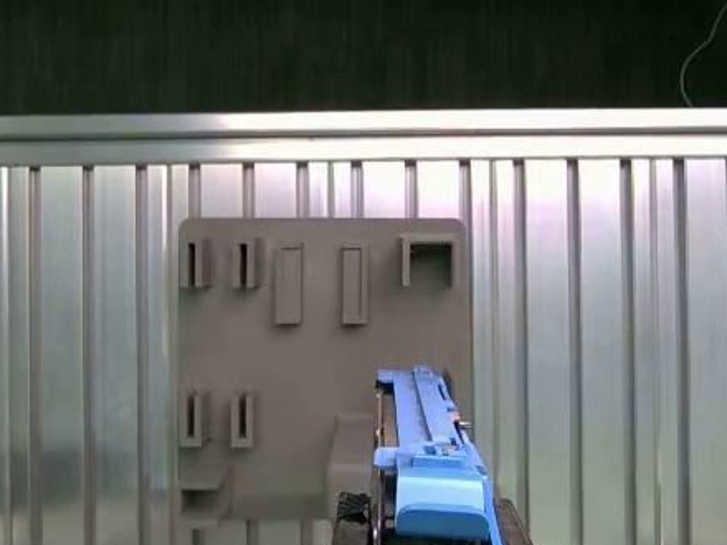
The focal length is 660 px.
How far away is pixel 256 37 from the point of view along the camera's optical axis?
4.219 feet

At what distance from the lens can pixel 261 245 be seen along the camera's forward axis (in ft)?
1.533

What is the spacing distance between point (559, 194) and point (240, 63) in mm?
968

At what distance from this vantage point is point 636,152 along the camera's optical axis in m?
0.471

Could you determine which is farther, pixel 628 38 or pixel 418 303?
pixel 628 38

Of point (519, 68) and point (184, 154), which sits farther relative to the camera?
point (519, 68)

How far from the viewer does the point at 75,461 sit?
0.489 m

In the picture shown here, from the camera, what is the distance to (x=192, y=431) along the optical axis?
0.465 meters

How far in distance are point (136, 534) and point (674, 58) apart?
127.0 cm

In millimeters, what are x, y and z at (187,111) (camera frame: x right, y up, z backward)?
(-347, 319, -1293)

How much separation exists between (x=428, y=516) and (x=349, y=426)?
0.338 m

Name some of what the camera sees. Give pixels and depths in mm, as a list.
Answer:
- grey fixture plate [321, 357]: 472 mm
- disk [428, 479]: 125 mm

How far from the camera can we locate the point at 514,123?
472 mm

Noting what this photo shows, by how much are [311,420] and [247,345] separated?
71 millimetres

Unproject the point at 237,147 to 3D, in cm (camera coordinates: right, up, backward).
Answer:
(-9.2, 9.2, -48.0)

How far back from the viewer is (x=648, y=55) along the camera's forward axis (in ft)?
4.156

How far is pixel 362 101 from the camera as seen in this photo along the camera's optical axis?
128.2 cm

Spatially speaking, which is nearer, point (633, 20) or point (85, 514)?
point (85, 514)
